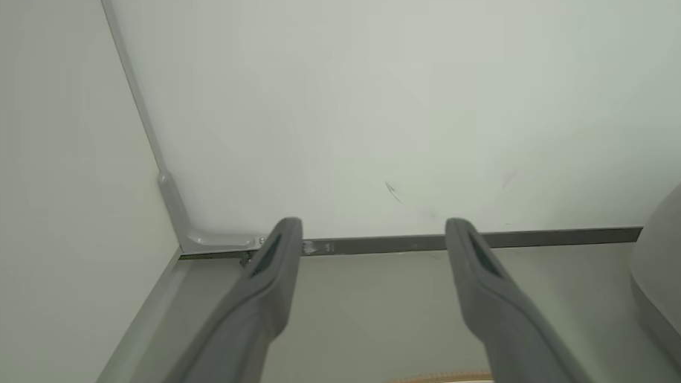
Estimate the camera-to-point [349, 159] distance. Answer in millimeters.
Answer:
806 millimeters
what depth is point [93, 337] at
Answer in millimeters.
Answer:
606 millimeters
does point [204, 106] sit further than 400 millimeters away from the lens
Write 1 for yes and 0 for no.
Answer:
1
